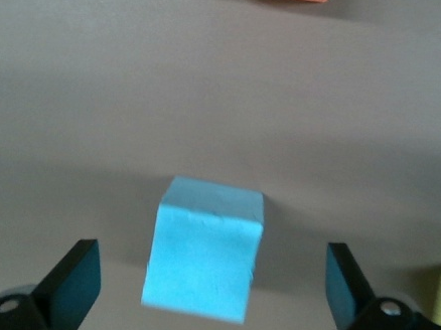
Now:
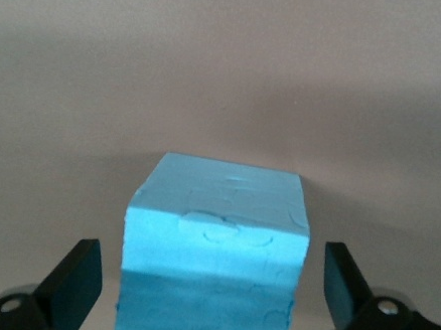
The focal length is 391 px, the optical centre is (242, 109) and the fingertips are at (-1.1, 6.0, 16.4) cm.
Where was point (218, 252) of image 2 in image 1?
[210, 234]
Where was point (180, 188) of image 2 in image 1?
[187, 196]
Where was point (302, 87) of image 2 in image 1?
[265, 136]
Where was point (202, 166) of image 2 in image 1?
[199, 185]
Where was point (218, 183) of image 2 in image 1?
[210, 195]
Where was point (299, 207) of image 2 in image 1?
[259, 210]
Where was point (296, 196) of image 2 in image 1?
[258, 204]
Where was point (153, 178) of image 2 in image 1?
[171, 190]
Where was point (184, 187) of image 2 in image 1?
[190, 196]
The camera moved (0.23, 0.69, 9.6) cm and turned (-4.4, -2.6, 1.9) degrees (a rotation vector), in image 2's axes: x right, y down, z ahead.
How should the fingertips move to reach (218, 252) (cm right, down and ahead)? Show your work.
Match in image 1: (210, 234)
Lens distortion: small
Corrected for the turn = (210, 234) rotated by (4.4, 2.6, -1.9) degrees = (232, 202)
Disparity in y = 202 - 252 = -50 px
Pixels from centre = 202 - 109 = 93 px
Depth = (focal length * move down - pixels from centre * move ahead) / disparity = (391 * 0.69 - 93 * 9.6) / (-50) = (269.79 - 892.8) / (-50) = -623.01 / (-50) = 12.5 cm
Right of the camera = (x - centre x) * depth / focal length = (218 - 242) * 12.5 / 391 = -0.8 cm
Down from the camera = (y - centre y) * depth / focal length = (252 - 109) * 12.5 / 391 = 4.6 cm
Offset = (right, down, depth) - fingertips = (-0.8, 4.6, 12.5) - (-1.1, 6.0, 16.4) = (0.3, -1.4, -3.9) cm
If I closed now, would that point be between the fingertips? no
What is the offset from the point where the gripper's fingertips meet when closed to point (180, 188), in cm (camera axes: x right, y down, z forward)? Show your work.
Match in image 1: (187, 196)
Lens distortion: small
Corrected for the turn = (187, 196) rotated by (4.4, 2.6, -1.9) degrees = (208, 166)
Disparity in x = 208 - 180 = 28 px
Pixels from centre = 208 - 242 = -34 px
Depth = (focal length * move right - pixels from centre * move ahead) / disparity = (391 * 0.23 - (-34) * 9.6) / 28 = (89.93 - (-326.4)) / 28 = 416.33 / 28 = 14.9 cm
Right of the camera = (x - centre x) * depth / focal length = (180 - 242) * 14.9 / 391 = -2.4 cm
Down from the camera = (y - centre y) * depth / focal length = (188 - 109) * 14.9 / 391 = 3.0 cm
Offset = (right, down, depth) - fingertips = (-2.4, 3.0, 14.9) - (-1.1, 6.0, 16.4) = (-1.3, -3.0, -1.5) cm
If I closed now, would that point be between the fingertips? no
